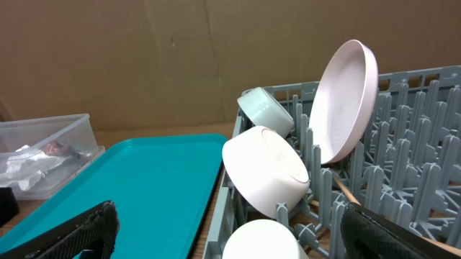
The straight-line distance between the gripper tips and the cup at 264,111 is 30.8 centimetres.
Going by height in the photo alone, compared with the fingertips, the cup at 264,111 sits higher.
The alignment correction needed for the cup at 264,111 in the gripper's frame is 5.8 centimetres to the right and 6.6 centimetres down.
